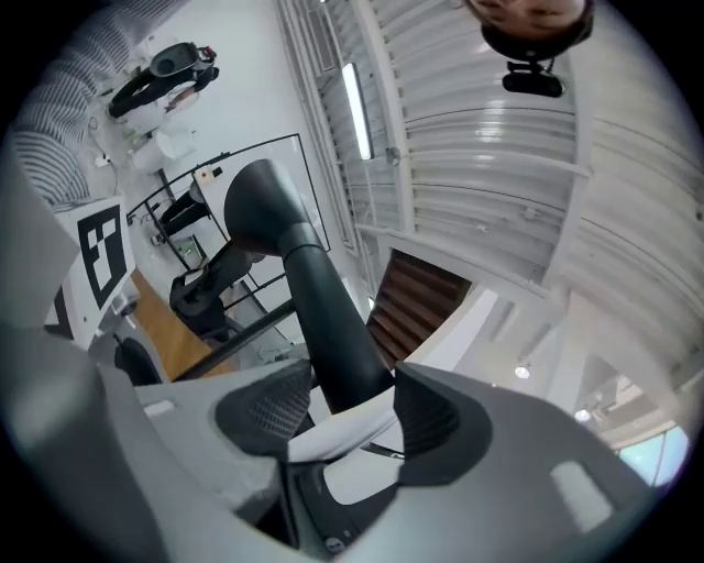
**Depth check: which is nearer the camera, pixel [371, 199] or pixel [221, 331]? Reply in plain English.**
Pixel [221, 331] is nearer.

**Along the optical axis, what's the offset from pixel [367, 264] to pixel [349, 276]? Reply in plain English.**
Roughly 0.91 metres farther from the camera.

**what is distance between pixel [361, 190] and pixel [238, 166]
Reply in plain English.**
Best guess: 2.23 metres.

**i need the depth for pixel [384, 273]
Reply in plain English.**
The depth is 2.77 metres.

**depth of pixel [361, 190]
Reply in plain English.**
Approximately 2.81 metres.

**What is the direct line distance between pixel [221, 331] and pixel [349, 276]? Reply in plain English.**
My estimate is 3.38 metres.

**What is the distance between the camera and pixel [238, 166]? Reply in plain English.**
The depth is 0.98 metres.

